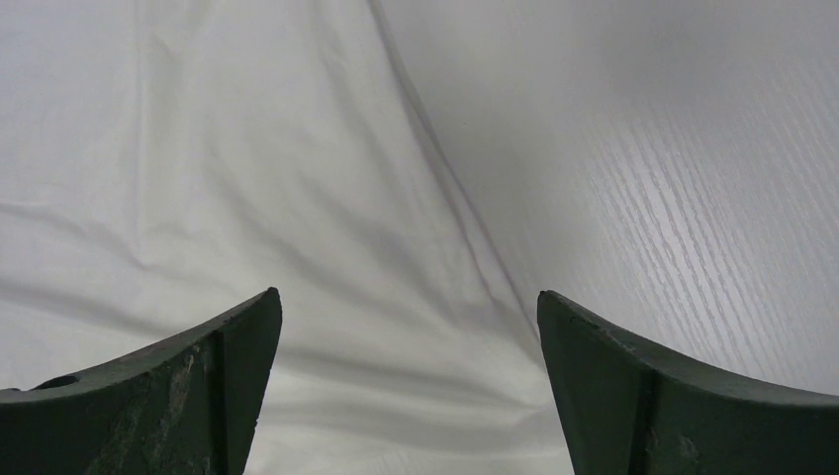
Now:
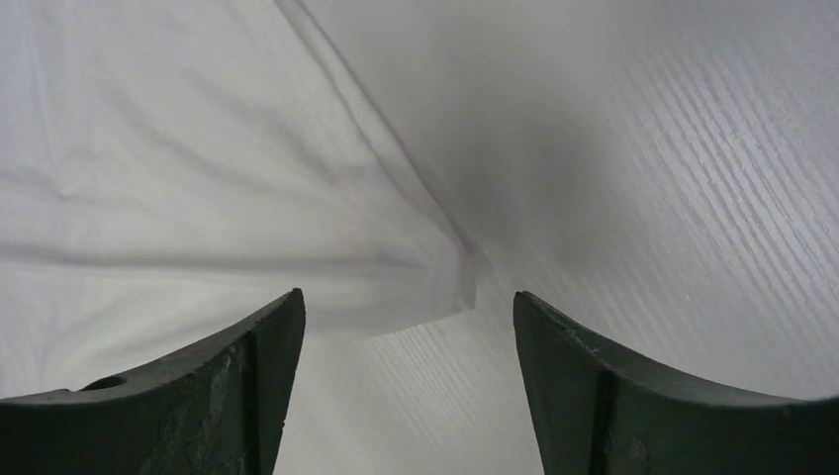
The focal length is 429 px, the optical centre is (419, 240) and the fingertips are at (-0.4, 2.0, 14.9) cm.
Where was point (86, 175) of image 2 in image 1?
[173, 250]
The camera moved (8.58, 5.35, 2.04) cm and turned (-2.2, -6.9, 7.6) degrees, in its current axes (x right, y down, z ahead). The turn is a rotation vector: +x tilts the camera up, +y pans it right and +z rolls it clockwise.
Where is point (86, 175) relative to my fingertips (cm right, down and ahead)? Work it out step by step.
Match in image 1: (173, 250)
Lens distortion: small
Corrected for the turn = (173, 250) rotated by (2.2, 6.9, -7.6) degrees = (240, 261)
Parallax in x = 240 − 86 = 154 px
Pixels from centre = 240 − 419 = -179 px
Depth = (focal length × move right − pixels from centre × move ahead) ÷ parallax = (429 × 8.58 − (-179) × 2.04) ÷ 154 = (3680.82 − (-365.16)) ÷ 154 = 4045.98 ÷ 154 = 26.3 cm
Right of the camera ≈ -20.8 cm
Down from the camera ≈ -4.0 cm
Offset = (right, down, depth) − fingertips = (-20.8, -4.0, 26.3) − (-0.4, 2.0, 14.9) = (-20.4, -6.0, 11.4) cm
Would closing now pinch that exact spot? no
